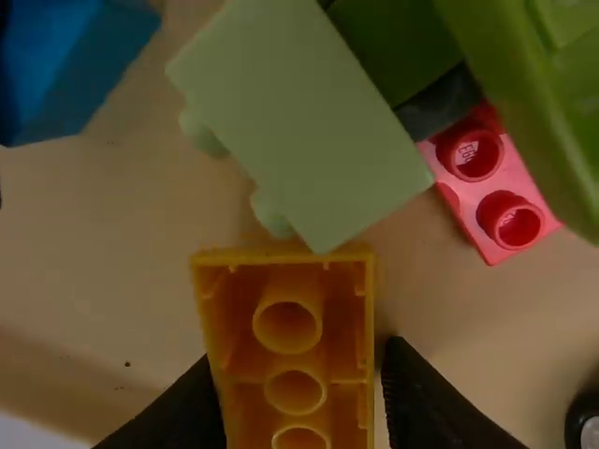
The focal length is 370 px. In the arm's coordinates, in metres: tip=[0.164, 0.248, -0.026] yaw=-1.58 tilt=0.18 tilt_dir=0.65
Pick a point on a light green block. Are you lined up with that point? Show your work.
Light green block: at (269, 77)
Spot straight below the gripper: (309, 360)
Error right in the image ≈ -0.003 m
Error up in the image ≈ 0.066 m
Image right, in the arm's axes = (cos(yaw), sin(yaw)) = (cos(-1.58), sin(-1.58)) = (-0.009, -1.000)
Image up, in the arm's axes = (-sin(yaw), cos(yaw)) = (1.000, -0.009)
Move = error right × image right + error up × image up = -0.003 × (-0.009, -1.000) + 0.066 × (1.000, -0.009) = (0.066, 0.002) m
New position = tip + move = (0.164, 0.248) + (0.066, 0.002) = (0.230, 0.250) m
Distance to move = √(0.066² + 0.002²) = 0.066 m
Lined up (within 0.02 m)? 0.066 ≥ 0.02, so no
